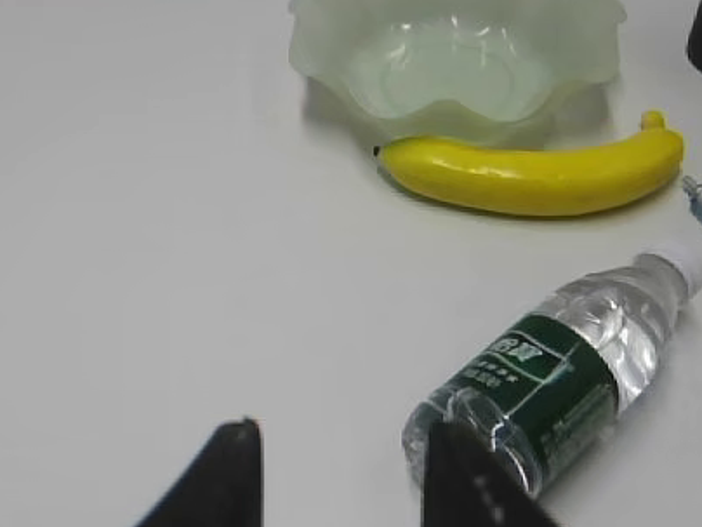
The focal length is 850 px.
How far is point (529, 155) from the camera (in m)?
0.486
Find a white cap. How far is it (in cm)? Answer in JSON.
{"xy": [675, 251], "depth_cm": 42.4}
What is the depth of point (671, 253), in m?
0.423
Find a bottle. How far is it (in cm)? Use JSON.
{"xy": [555, 380], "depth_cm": 34.4}
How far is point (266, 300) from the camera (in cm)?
45.4
